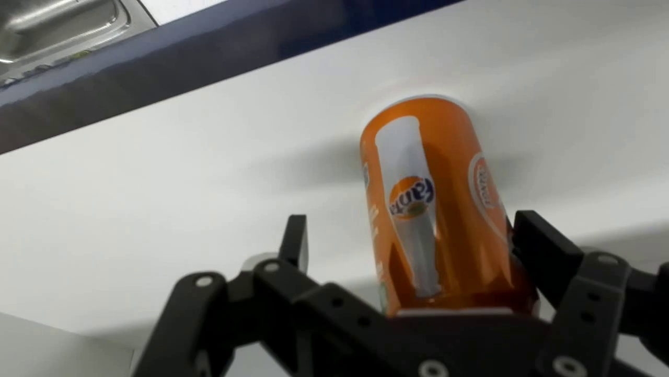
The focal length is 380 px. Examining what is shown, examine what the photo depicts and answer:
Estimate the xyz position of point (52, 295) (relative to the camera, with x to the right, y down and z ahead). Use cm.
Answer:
(-24.1, 9.3, 32.1)

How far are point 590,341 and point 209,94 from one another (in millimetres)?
156

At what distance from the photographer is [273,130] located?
7.31 inches

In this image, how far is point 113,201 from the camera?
223 millimetres

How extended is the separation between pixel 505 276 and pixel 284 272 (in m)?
0.08

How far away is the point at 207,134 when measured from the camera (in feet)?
0.61

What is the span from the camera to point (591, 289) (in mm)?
92

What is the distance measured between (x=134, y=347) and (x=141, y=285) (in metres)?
0.20

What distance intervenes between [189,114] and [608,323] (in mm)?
168

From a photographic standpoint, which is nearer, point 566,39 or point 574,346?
point 574,346

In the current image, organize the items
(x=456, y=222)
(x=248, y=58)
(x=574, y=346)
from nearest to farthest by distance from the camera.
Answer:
(x=574, y=346), (x=456, y=222), (x=248, y=58)

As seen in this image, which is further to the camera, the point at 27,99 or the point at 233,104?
the point at 27,99

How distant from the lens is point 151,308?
1.183 ft

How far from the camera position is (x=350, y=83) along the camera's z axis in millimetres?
166

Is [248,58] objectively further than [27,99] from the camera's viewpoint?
No

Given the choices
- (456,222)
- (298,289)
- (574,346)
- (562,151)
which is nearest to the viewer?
(574,346)

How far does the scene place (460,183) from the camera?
0.490 feet

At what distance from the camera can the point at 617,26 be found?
5.97 inches

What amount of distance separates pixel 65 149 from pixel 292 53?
125mm

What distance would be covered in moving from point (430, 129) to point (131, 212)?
18.4 centimetres

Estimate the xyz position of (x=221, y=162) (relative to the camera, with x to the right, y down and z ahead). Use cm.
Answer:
(-6.2, -1.2, 20.1)

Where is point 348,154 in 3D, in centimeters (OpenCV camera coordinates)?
(0.6, -1.6, 20.1)

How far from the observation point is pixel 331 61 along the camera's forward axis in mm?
157
